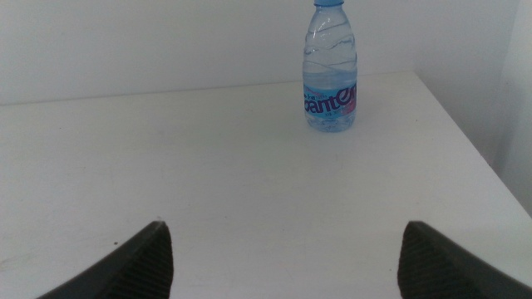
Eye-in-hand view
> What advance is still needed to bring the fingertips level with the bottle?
Approx. 33.3 cm.
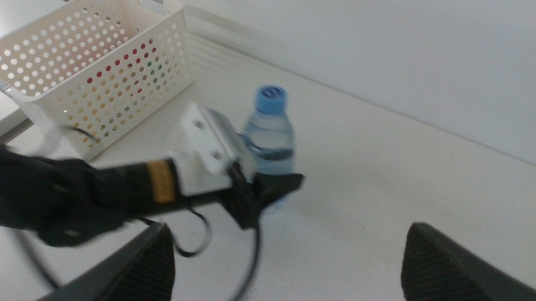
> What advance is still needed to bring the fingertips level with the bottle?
Approx. 25.5 cm.
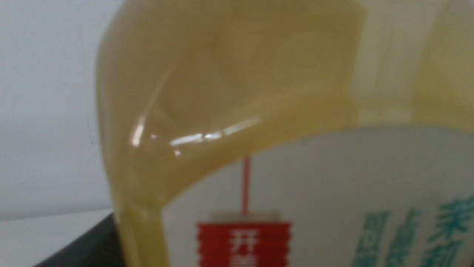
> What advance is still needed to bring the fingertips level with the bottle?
Approx. 14.6 cm.
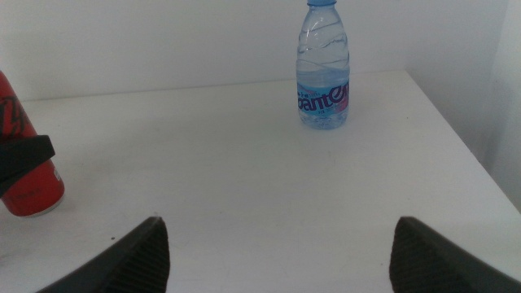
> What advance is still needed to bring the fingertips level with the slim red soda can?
Approx. 22.2 cm.
